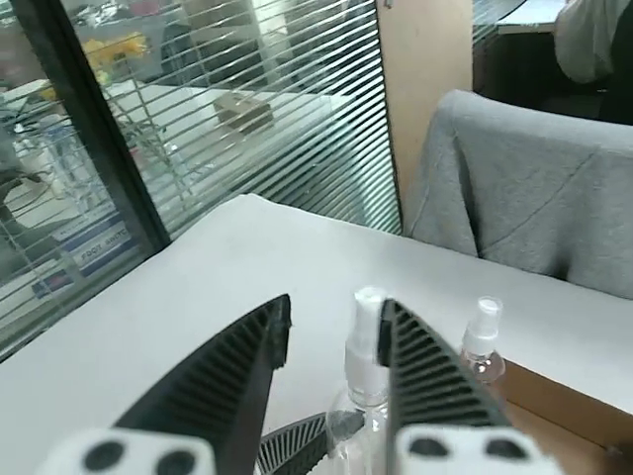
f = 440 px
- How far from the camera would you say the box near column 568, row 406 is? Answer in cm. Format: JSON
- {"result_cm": 37.1}
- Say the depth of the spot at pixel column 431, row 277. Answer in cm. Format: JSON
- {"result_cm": 53.2}
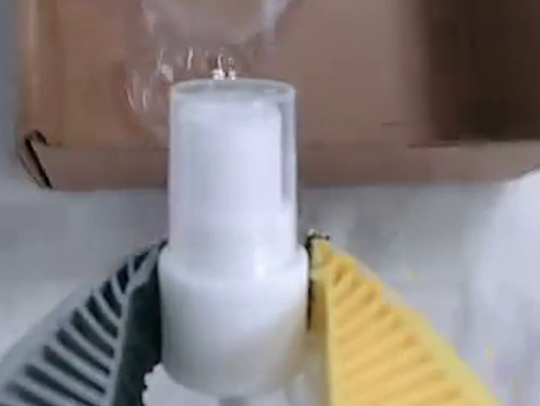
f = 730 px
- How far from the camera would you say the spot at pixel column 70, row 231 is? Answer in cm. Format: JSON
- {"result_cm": 22.1}
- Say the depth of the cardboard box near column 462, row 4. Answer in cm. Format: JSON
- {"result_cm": 26.9}
